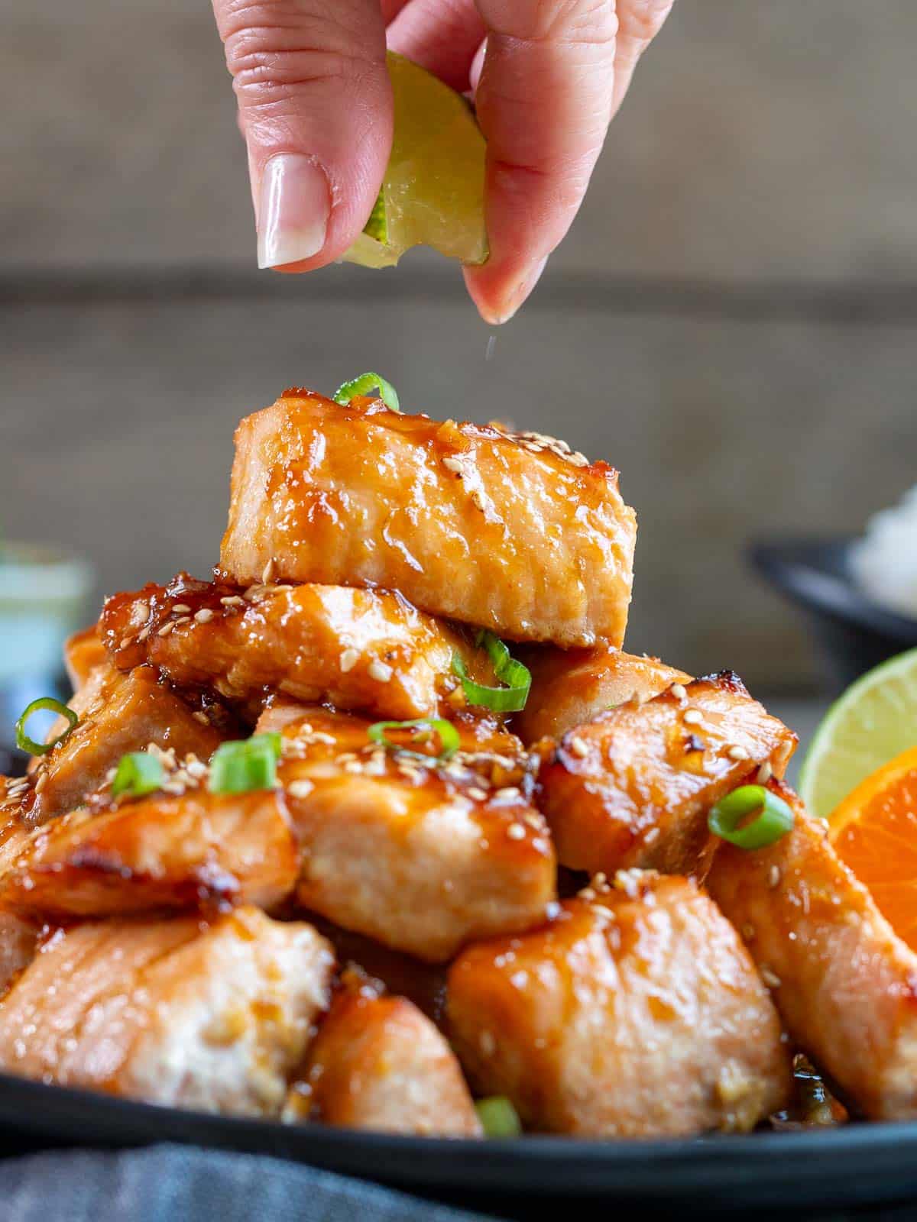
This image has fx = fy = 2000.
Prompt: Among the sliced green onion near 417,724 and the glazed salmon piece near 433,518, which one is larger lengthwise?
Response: The glazed salmon piece.

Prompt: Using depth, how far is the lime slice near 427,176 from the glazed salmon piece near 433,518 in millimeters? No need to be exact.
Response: 62 millimetres.

